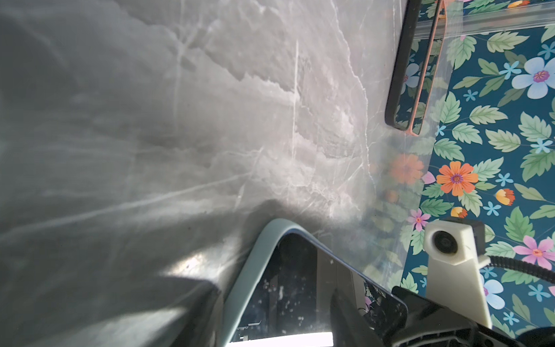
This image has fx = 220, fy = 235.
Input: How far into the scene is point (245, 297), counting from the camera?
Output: ~0.089 m.
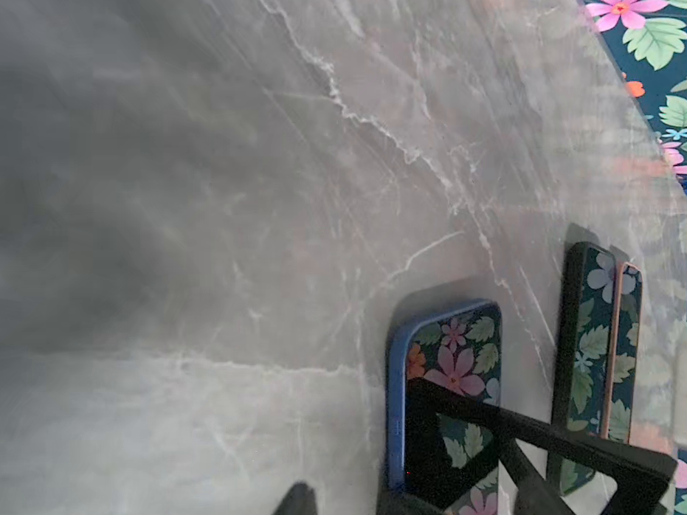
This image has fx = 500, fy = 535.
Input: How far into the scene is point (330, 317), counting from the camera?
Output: ~0.159 m.
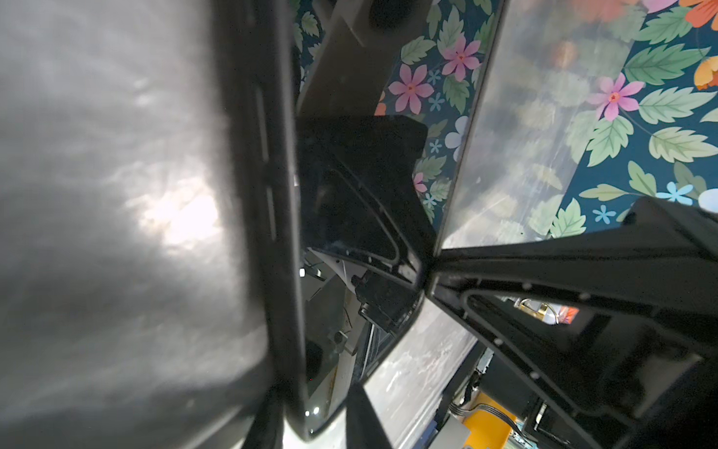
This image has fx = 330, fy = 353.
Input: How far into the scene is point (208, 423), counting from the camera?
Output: ~0.073 m.
